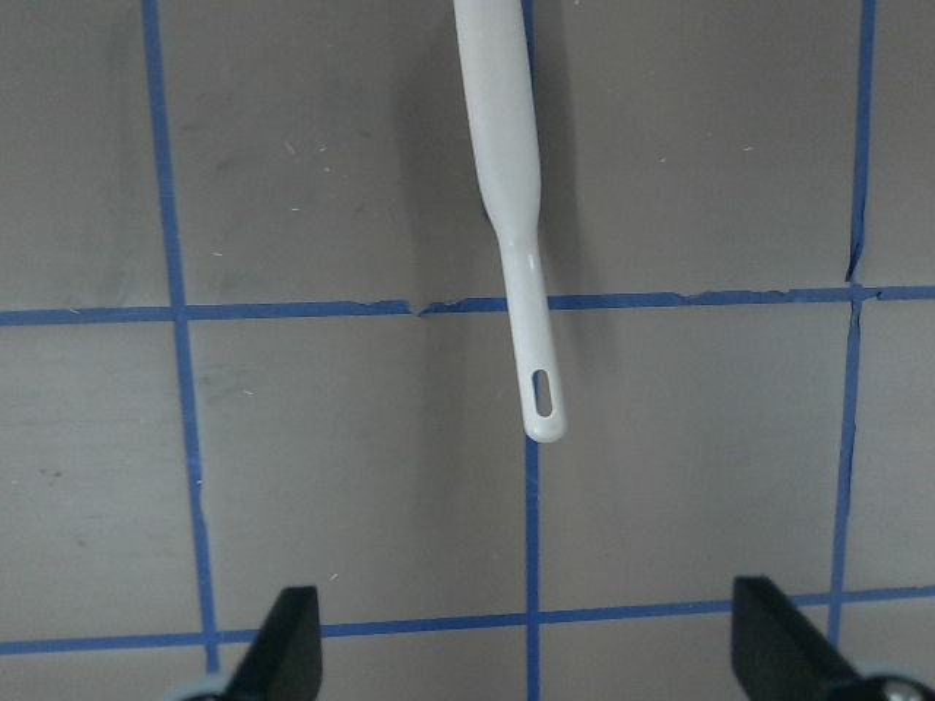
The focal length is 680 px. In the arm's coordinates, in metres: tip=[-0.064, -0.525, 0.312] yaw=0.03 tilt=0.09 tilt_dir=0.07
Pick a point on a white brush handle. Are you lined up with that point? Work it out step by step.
White brush handle: at (491, 35)
Going straight down, the gripper lands at: (451, 390)
Offset right in the image ≈ 0.024 m
Offset up in the image ≈ 0.215 m
Image right, in the arm's axes = (cos(yaw), sin(yaw)) = (cos(0.03), sin(0.03)) = (1.000, 0.030)
Image up, in the arm's axes = (-sin(yaw), cos(yaw)) = (-0.030, 1.000)
Move = offset right × image right + offset up × image up = 0.024 × (1.000, 0.030) + 0.215 × (-0.030, 1.000) = (0.018, 0.216) m
New position = tip + move = (-0.064, -0.525) + (0.018, 0.216) = (-0.046, -0.309) m
Distance to move = √(0.018² + 0.216²) = 0.217 m
Lined up (within 0.02 m)? 0.217 ≥ 0.02, so no
